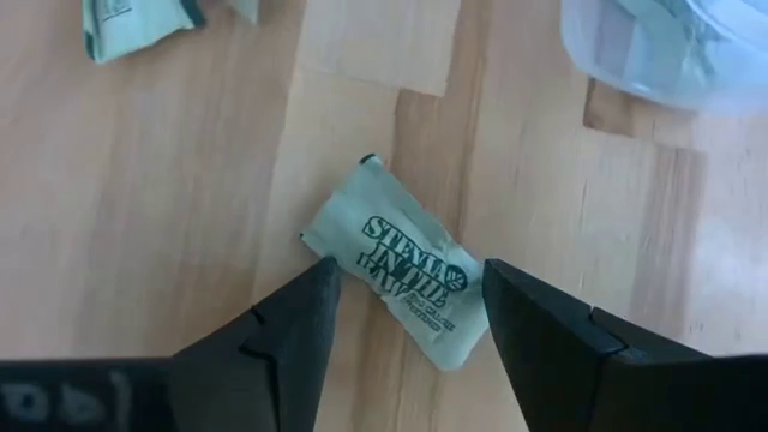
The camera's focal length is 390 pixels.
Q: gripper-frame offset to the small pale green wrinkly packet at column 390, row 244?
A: The fingertips will meet the small pale green wrinkly packet at column 390, row 244 after a gripper-frame move of 8 millimeters to the left, 10 millimeters up and 1 millimeter forward.
